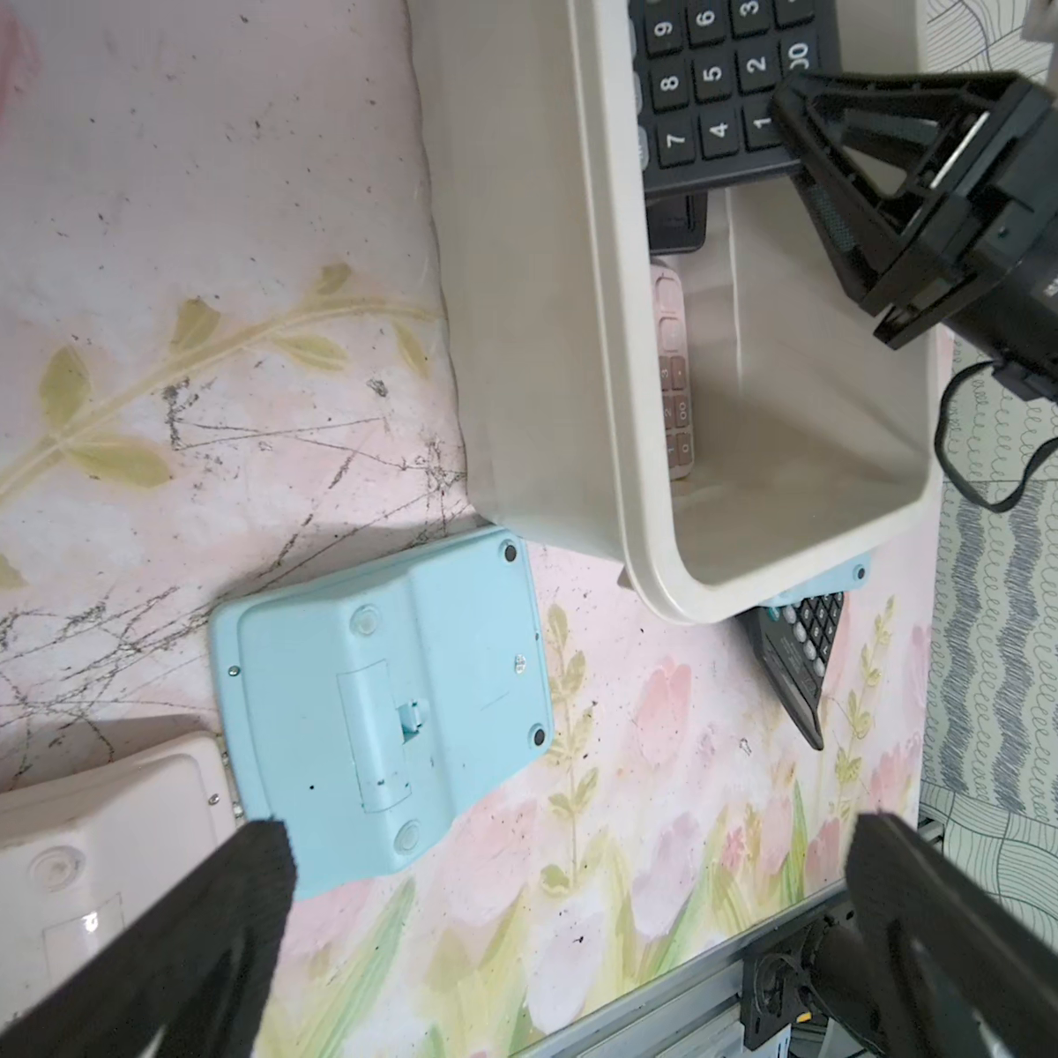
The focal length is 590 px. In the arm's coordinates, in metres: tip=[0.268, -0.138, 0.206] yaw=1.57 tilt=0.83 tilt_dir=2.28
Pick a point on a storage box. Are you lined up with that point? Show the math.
Storage box: at (814, 475)
Where the gripper would land if lowered straight down: (290, 671)
Gap right in the image ~ 0.250 m
Gap up in the image ~ 0.078 m
Image right, in the arm's axes = (cos(yaw), sin(yaw)) = (cos(1.57), sin(1.57)) = (0.001, 1.000)
Image up, in the arm's axes = (-sin(yaw), cos(yaw)) = (-1.000, 0.001)
Move = gap right * image right + gap up * image up = 0.250 * (0.001, 1.000) + 0.078 * (-1.000, 0.001) = (-0.078, 0.250) m
Target = tip + move = (0.268, -0.138) + (-0.078, 0.250) = (0.190, 0.112) m
Length of the move = sqrt((-0.078)**2 + 0.250**2) = 0.262 m
Lined up (within 0.02 m)? 0.262 >= 0.02, so no
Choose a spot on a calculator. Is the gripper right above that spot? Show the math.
Calculator: at (714, 49)
Where the gripper would land if lowered straight down: (290, 671)
Gap right in the image ~ 0.132 m
Gap up in the image ~ 0.230 m
Image right, in the arm's axes = (cos(yaw), sin(yaw)) = (cos(1.57), sin(1.57)) = (0.001, 1.000)
Image up, in the arm's axes = (-sin(yaw), cos(yaw)) = (-1.000, 0.001)
Move = gap right * image right + gap up * image up = 0.132 * (0.001, 1.000) + 0.230 * (-1.000, 0.001) = (-0.230, 0.132) m
Target = tip + move = (0.268, -0.138) + (-0.230, 0.132) = (0.038, -0.006) m
Length of the move = sqrt((-0.230)**2 + 0.132**2) = 0.265 m
Lined up (within 0.02 m)? 0.265 >= 0.02, so no
